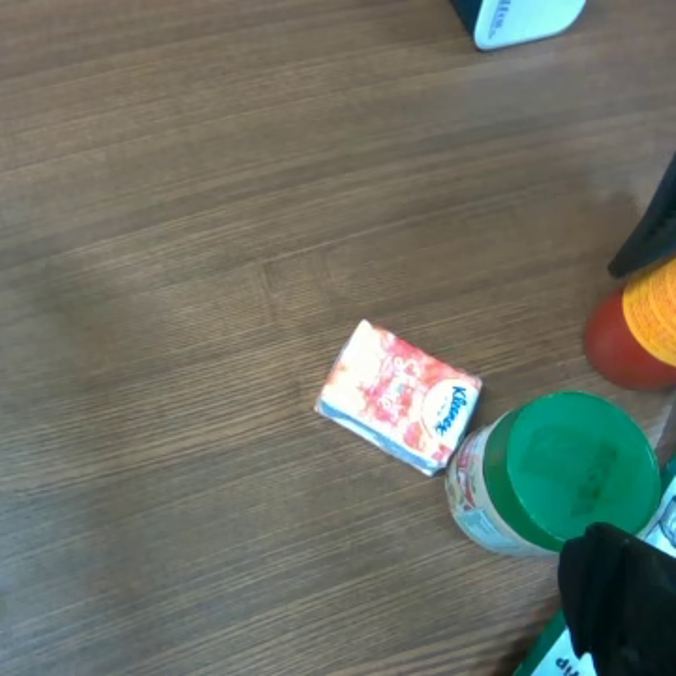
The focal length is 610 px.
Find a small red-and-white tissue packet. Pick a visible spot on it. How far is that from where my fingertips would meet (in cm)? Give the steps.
Where the fingertips would meet: pixel (281, 555), depth ≈ 9.5 cm
Small red-and-white tissue packet: pixel (395, 395), depth ≈ 31.6 cm
Forward = object depth - fingertip depth = 31.6 - 9.5 = 22.1 cm
Right of the fingertips ≈ 5.7 cm
Down from the fingertips ≈ -0.5 cm
Straight-line distance = sqrt(forward^2 + right^2 + down^2) = sqrt(22.1^2 + 5.7^2 + (-0.5)^2) = 22.8 cm
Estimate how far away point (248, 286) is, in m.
0.361
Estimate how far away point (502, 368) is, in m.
0.353
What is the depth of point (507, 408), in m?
0.345
